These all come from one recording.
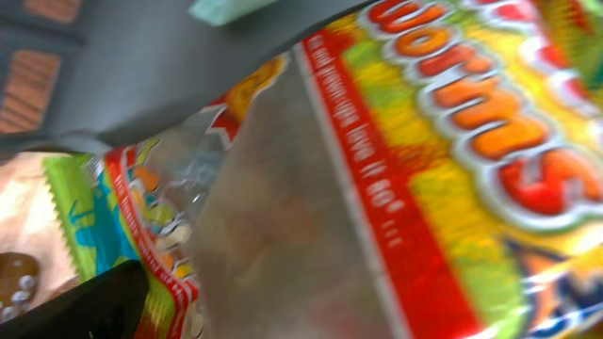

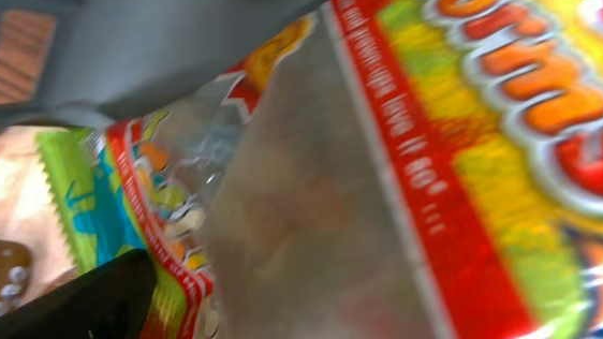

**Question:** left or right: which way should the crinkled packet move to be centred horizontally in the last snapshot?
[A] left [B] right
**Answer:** B

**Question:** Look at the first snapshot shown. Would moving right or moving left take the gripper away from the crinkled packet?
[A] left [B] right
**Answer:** B

